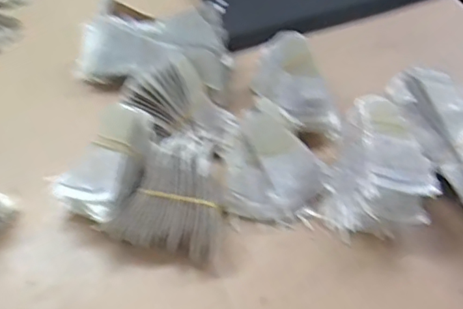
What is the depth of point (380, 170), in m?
0.454
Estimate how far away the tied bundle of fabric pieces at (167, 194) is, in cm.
49.4
